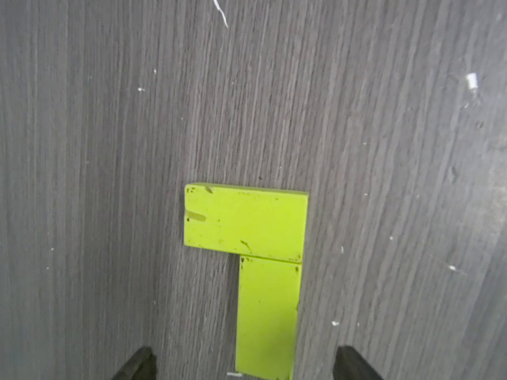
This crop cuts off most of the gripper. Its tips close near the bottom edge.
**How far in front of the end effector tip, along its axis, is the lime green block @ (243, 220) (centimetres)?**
about 5.0cm

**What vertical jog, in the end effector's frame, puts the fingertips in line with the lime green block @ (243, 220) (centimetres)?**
up by 2.7cm

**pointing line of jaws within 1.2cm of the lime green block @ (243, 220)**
no

